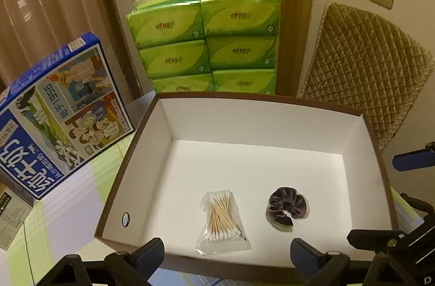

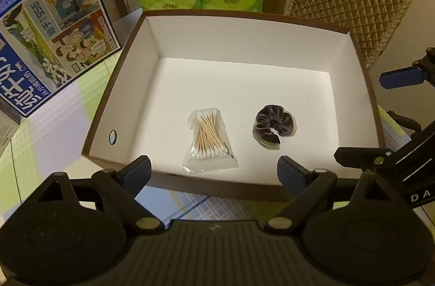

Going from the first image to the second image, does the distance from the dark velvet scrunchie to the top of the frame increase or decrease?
decrease
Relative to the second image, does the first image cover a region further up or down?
up
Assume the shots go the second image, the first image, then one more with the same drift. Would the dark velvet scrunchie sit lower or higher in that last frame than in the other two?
lower
